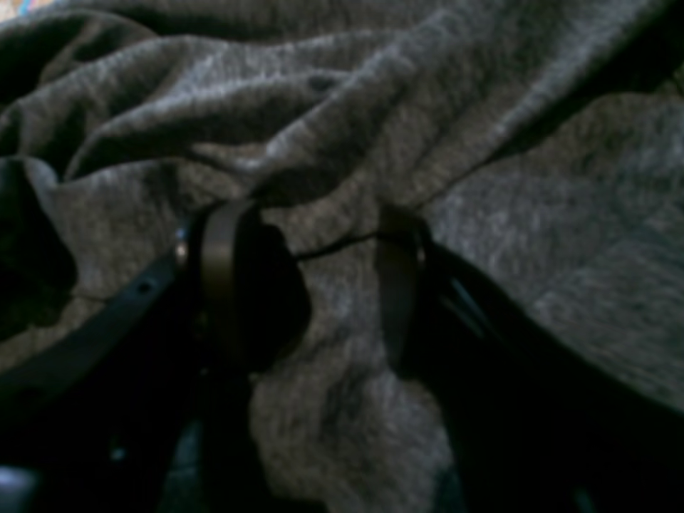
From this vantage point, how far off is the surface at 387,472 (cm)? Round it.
10 cm.

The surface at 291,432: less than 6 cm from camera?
Nope.

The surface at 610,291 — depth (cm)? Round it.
11 cm.

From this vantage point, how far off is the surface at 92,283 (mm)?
116 mm.

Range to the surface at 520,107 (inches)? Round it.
5 in.

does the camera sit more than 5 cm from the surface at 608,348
Yep.

